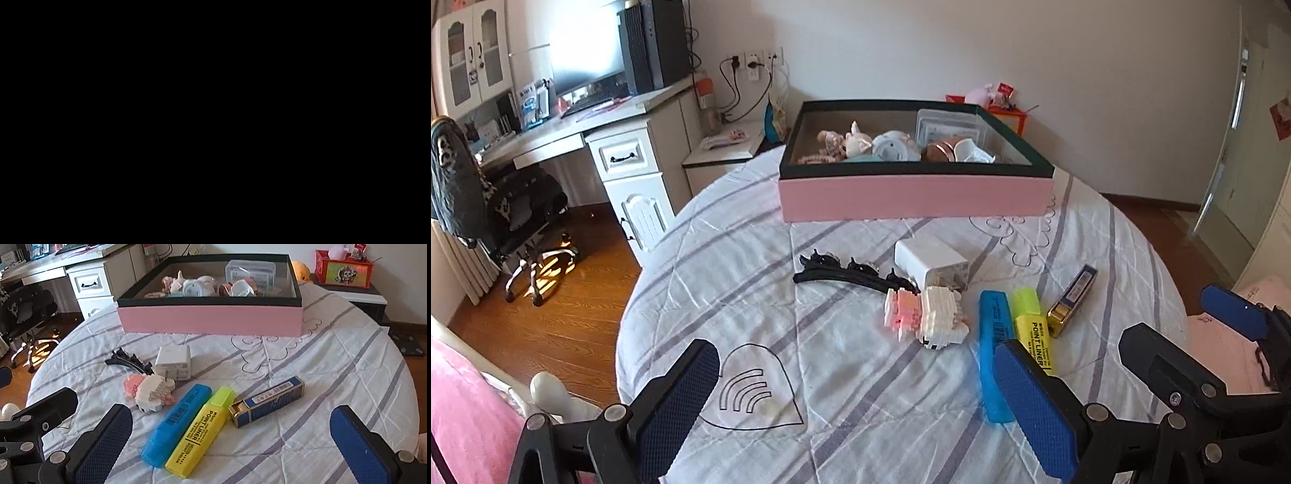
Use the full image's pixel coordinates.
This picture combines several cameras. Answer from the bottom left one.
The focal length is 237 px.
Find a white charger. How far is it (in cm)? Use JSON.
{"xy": [174, 361], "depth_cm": 26.4}
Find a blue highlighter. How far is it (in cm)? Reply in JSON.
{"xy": [176, 424], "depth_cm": 20.3}
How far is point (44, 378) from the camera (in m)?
0.274
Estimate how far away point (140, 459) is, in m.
0.183
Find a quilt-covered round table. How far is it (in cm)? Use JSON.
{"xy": [311, 461], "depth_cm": 17.3}
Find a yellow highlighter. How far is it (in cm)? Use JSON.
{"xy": [201, 432], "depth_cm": 19.7}
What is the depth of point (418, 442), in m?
0.167
